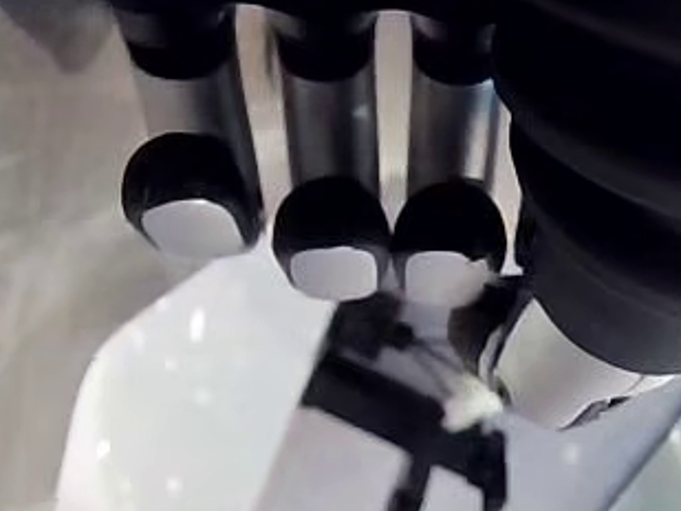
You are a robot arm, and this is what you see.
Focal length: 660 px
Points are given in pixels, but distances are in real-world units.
point (x=563, y=340) to point (x=446, y=256) straight line	2.5 cm
estimated 3D distance, point (x=523, y=399) to point (x=148, y=190)	7.4 cm
depth of point (x=446, y=256)	11.4 cm
sensor-to-point (x=309, y=115) distance	11.6 cm
point (x=353, y=252) camera depth	11.6 cm
depth reading for point (x=161, y=210)	10.8 cm
point (x=563, y=340) camera depth	10.1 cm
